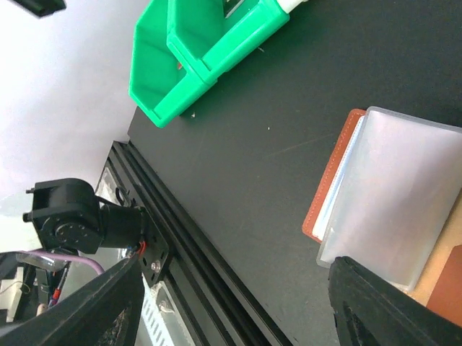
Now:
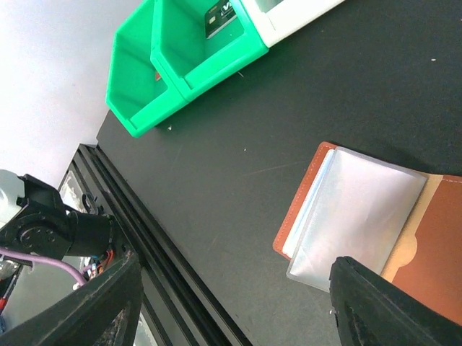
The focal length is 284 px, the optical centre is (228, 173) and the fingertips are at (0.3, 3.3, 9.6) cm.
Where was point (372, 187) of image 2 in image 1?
[414, 153]
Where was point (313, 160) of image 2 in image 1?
[343, 130]
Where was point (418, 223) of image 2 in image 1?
out of view
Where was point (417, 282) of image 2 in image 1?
out of view
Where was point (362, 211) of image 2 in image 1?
[404, 182]
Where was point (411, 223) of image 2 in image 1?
out of view
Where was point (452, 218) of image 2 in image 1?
out of view
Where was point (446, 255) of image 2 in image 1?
out of view
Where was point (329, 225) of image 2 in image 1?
[364, 202]
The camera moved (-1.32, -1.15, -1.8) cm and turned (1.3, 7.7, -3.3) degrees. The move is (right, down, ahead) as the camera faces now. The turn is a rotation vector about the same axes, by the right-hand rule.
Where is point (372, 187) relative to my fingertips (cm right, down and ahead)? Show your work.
Same point in image 1: (414, 153)
Lens distortion: small
Without the rotation = (414, 153) rotated by (-1.3, -7.7, 3.3) degrees = (364, 170)
Shift in y = 170 − 187 = -17 px
Pixels from centre = 170 − 173 = -3 px
Depth = (focal length × move down − pixels from centre × move ahead) / shift = (284 × (-1.15) − (-3) × (-1.8)) / (-17) = (-326.6 − 5.4) / (-17) = -332 / (-17) = 19.5 cm
Right of the camera = (x − centre x) × depth / focal length = (372 − 228) × 19.5 / 284 = 9.9 cm
Down from the camera = (y − centre y) × depth / focal length = (187 − 173) × 19.5 / 284 = 1.0 cm
From the fingertips = (right, down, depth) − fingertips = (9.9, 1.0, 19.5) − (0.3, 3.3, 9.6) = (9.6, -2.3, 9.9) cm
Would the fingertips close on that exact spot? no
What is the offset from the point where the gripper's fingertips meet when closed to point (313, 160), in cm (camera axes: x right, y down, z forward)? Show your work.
Same point in image 1: (343, 130)
Lens distortion: small
Without the rotation = (343, 130) rotated by (-1.3, -7.7, 3.3) degrees = (302, 144)
Shift in y = 144 − 160 = -16 px
Pixels from centre = 144 − 173 = -29 px
Depth = (focal length × move down − pixels from centre × move ahead) / shift = (284 × (-1.15) − (-29) × (-1.8)) / (-16) = (-326.6 − 52.2) / (-16) = -378.8 / (-16) = 23.7 cm
Right of the camera = (x − centre x) × depth / focal length = (313 − 228) × 23.7 / 284 = 7.1 cm
Down from the camera = (y − centre y) × depth / focal length = (160 − 173) × 23.7 / 284 = -1.1 cm
From the fingertips = (right, down, depth) − fingertips = (7.1, -1.1, 23.7) − (0.3, 3.3, 9.6) = (6.8, -4.4, 14.1) cm
Would the fingertips close on that exact spot? no
